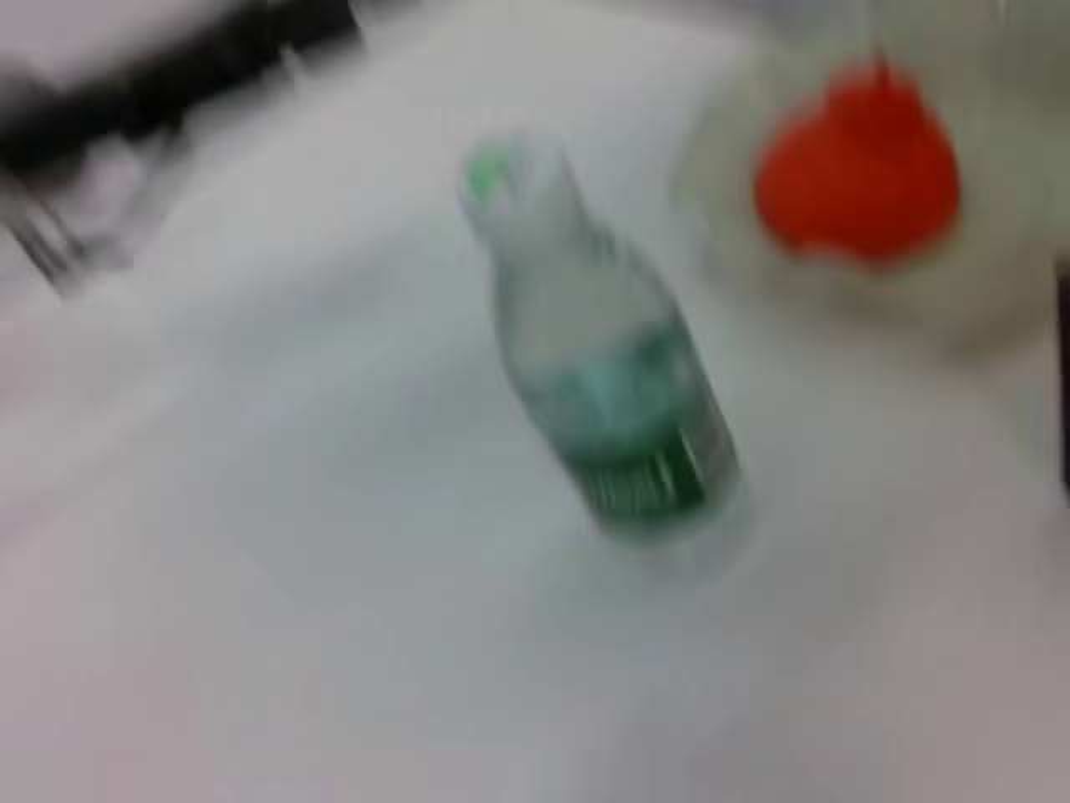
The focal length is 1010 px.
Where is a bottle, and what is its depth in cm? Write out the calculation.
Pixel: (604, 368)
Endpoints: (507, 369), (670, 295)
Span in pixels = sqrt((670 - 507)^2 + (369 - 295)^2) = 179 px
Real span ≈ 5.5 cm
Distance = focal length * real span / span in pixels = 1010 * 5.5 / 179 = 31.0 cm
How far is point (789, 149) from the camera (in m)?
0.429
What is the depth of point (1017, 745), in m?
0.291
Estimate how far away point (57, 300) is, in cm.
69.2
